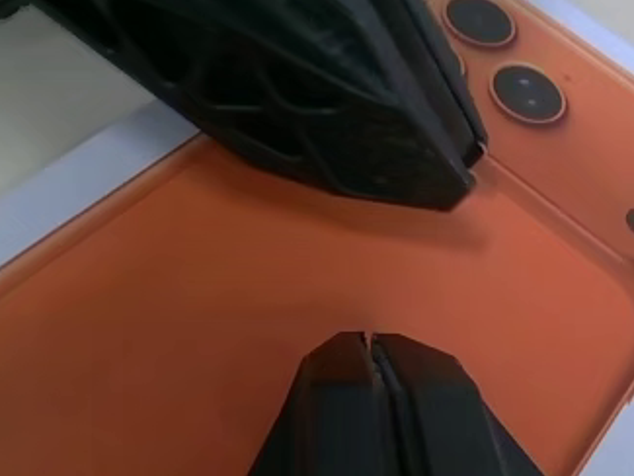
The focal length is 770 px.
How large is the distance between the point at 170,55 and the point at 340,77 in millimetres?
25

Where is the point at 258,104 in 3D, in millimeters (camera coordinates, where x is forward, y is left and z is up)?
(110, 8, 19)

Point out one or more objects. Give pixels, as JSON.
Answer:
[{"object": "phone", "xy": [77, 426]}]

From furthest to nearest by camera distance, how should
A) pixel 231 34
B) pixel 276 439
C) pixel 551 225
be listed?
pixel 551 225 > pixel 231 34 > pixel 276 439

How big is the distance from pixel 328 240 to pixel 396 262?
0.036ft

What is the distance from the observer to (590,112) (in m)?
0.15

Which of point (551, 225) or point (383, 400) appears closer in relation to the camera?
point (383, 400)

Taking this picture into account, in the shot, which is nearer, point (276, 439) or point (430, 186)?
point (276, 439)

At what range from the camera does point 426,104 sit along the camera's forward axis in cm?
11.1

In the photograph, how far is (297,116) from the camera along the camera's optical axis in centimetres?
10.8

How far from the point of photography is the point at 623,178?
14.1cm

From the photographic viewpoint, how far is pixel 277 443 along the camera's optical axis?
0.231 ft

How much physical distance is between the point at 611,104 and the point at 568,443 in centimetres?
7.4

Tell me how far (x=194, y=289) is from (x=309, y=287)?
0.02m

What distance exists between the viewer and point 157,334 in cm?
9.7

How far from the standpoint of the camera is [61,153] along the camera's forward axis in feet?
0.41

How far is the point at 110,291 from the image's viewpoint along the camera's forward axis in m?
0.10

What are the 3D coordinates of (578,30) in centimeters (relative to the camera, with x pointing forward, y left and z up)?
(16.5, -5.4, 4.3)
